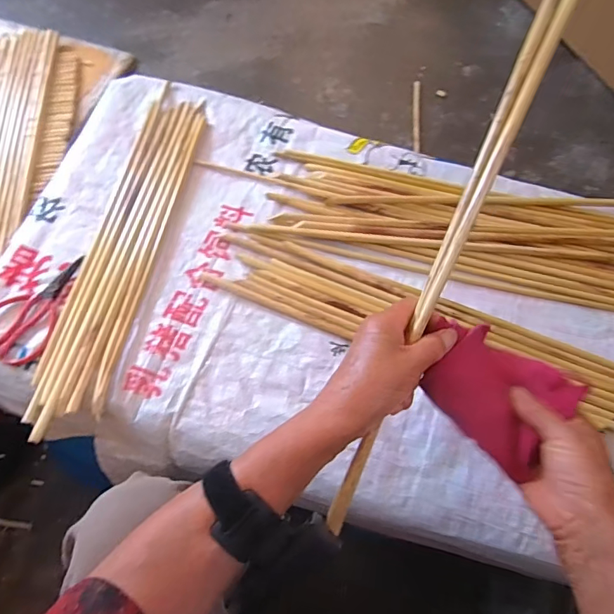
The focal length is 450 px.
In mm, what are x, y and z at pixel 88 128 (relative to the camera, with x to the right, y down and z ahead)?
(-296, -241, 643)

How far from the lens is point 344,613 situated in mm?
658

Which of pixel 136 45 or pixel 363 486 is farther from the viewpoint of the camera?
pixel 136 45

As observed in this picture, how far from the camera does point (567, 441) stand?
31.2cm

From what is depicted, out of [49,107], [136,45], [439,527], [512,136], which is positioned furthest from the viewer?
[136,45]

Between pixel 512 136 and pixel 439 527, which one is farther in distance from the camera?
pixel 439 527

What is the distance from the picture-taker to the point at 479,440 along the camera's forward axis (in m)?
0.335

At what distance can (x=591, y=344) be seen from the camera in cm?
50.4

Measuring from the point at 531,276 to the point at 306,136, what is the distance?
35.0 cm

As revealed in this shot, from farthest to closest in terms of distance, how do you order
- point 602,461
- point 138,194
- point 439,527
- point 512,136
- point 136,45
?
point 136,45, point 138,194, point 439,527, point 512,136, point 602,461

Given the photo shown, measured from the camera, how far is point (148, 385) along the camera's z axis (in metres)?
0.488

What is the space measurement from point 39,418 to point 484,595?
0.629 metres

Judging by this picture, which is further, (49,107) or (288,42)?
(288,42)

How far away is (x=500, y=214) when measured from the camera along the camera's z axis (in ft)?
1.888

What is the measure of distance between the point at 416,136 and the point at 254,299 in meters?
0.685

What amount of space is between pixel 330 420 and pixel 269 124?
1.602ft

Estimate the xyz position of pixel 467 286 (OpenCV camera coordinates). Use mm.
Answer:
(195, -24, 538)

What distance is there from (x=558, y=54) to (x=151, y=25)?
100.8cm

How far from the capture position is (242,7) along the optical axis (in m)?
1.212

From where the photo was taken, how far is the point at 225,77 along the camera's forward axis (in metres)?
1.102

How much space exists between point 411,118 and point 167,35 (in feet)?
2.066

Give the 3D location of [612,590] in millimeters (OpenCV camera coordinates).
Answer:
(194, 180, 269)

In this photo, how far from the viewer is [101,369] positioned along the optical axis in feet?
1.615
